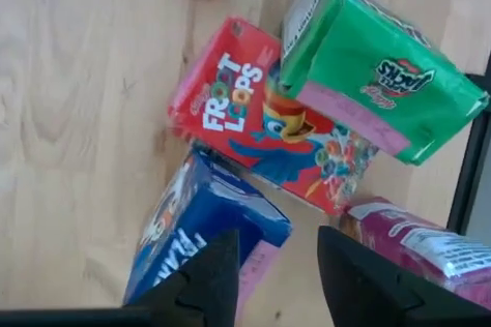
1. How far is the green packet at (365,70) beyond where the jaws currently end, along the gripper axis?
3.5 cm ahead.
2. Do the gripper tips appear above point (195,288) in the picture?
Yes.
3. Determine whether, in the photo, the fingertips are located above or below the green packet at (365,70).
The fingertips appear below the green packet at (365,70) in the photo.
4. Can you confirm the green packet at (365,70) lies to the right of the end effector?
Yes.
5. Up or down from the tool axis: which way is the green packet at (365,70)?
Shift up.
